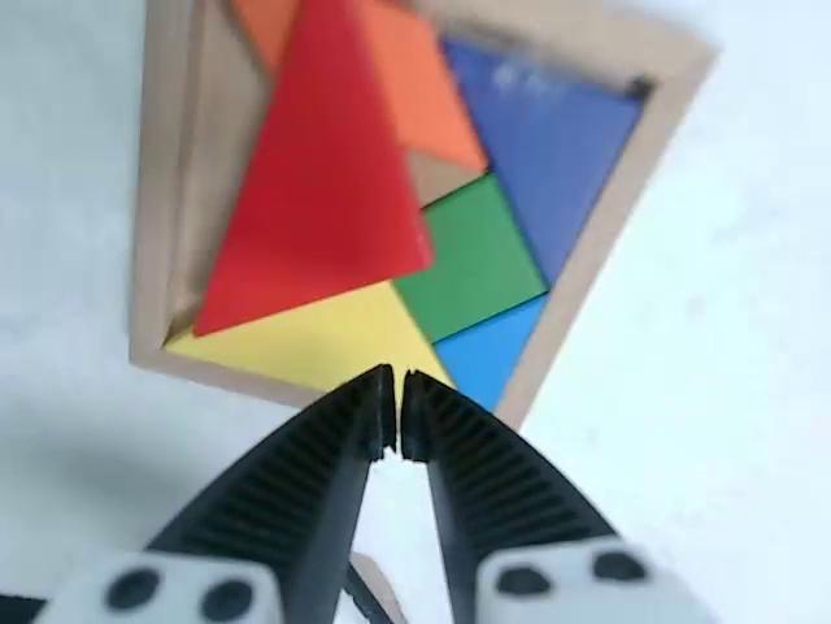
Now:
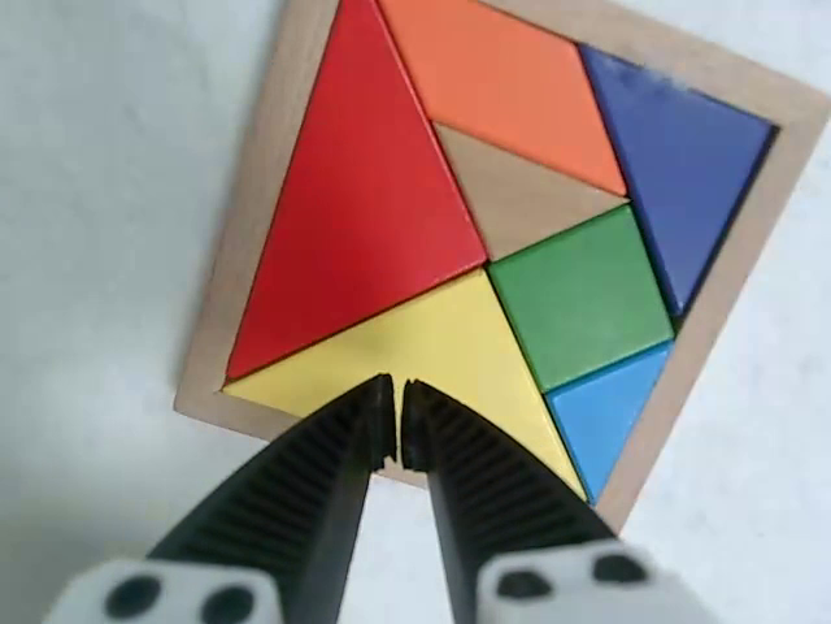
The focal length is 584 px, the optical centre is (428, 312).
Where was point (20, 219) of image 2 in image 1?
out of view
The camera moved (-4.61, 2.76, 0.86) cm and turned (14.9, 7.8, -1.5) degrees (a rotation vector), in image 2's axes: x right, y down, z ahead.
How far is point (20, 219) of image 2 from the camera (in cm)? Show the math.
In image 1: out of view, so can't triangulate
Depth by eye ≈ 13.8 cm
